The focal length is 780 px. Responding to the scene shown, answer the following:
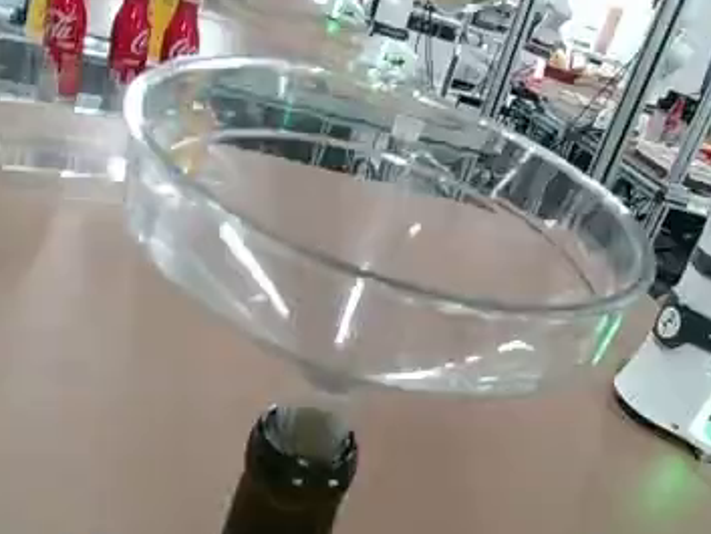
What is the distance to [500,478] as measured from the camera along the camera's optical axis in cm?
71.9

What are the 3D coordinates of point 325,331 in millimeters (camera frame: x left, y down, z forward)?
(6, 12, 149)

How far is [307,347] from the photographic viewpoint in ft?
0.50

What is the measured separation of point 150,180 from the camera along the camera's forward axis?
155 mm

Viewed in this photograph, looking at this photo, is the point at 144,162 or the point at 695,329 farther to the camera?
the point at 695,329

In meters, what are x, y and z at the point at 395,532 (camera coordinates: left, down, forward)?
(-0.032, 0.212, 0.613)

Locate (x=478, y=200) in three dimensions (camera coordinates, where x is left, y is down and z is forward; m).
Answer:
(-0.036, -0.019, 0.226)

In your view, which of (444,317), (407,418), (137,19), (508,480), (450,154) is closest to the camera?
(444,317)

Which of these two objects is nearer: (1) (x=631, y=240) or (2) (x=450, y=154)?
(1) (x=631, y=240)

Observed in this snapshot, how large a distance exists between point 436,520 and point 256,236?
55.0cm

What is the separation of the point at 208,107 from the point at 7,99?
1227mm

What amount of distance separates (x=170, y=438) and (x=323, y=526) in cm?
45.7

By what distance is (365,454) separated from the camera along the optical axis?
0.70 m

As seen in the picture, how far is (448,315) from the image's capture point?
5.74 inches

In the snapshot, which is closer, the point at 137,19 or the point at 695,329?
the point at 695,329

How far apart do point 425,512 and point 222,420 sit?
0.634ft

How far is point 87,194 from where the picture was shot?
3.416 feet

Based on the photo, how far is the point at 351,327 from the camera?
148 millimetres

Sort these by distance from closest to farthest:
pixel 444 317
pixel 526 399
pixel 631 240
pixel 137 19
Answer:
pixel 444 317 < pixel 631 240 < pixel 526 399 < pixel 137 19

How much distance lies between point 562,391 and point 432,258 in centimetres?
74.6

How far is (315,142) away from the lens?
8.57 inches

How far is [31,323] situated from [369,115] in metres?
0.61

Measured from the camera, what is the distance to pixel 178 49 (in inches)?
47.83
